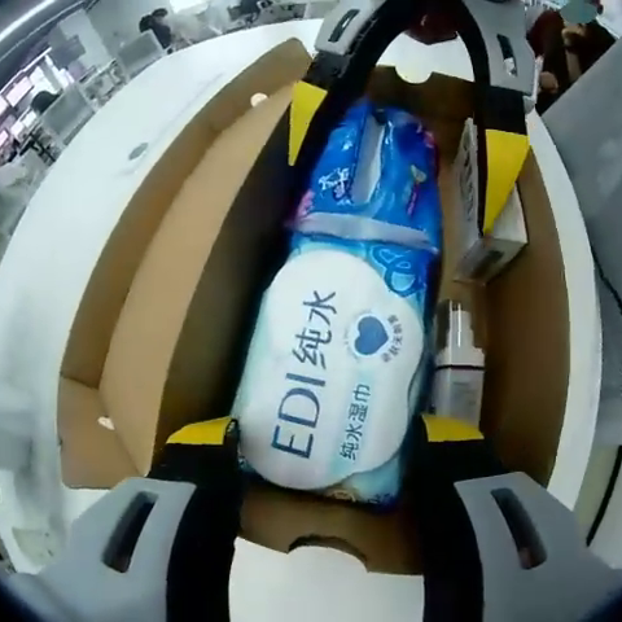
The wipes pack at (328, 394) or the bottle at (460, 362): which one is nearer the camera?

Looking at the wipes pack at (328, 394) and the bottle at (460, 362), what sits nearer the lens is the wipes pack.

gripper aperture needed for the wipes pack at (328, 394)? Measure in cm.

From the image, the width of the wipes pack at (328, 394) is estimated at 7.2 centimeters.

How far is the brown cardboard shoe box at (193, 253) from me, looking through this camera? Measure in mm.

The camera is separated from the brown cardboard shoe box at (193, 253) by 121 millimeters.

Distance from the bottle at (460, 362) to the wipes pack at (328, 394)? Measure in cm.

distance from the wipes pack at (328, 394) to the bottle at (460, 362) is roughly 7.8 centimeters

